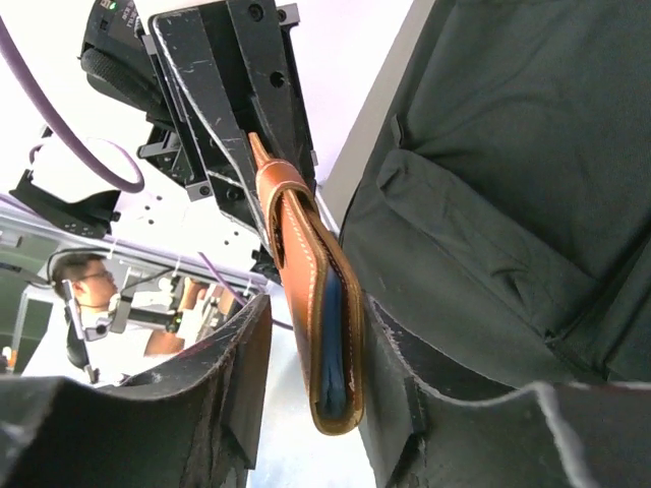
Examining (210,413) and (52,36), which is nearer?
(210,413)

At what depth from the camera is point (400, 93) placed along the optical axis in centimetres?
39.2

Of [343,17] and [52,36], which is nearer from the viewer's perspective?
[52,36]

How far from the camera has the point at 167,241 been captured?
1.734 feet

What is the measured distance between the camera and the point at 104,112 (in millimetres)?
671

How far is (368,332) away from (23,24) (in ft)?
2.49

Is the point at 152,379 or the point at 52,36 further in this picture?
the point at 52,36

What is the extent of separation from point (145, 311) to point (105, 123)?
94.9 centimetres

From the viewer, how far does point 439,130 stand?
355 millimetres

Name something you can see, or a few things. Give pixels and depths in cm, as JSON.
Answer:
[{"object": "leather", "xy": [314, 294], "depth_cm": 11.4}]

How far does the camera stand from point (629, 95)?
0.698 feet

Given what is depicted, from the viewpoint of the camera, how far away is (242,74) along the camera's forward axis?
19.4cm

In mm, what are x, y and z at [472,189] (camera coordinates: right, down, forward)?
(107, -42, 288)

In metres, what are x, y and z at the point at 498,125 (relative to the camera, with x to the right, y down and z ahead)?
(0.130, -0.091, 0.296)

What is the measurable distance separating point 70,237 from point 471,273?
825 mm

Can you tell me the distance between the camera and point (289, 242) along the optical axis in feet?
0.43

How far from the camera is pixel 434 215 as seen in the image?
32.6cm

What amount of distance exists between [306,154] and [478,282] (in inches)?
6.16
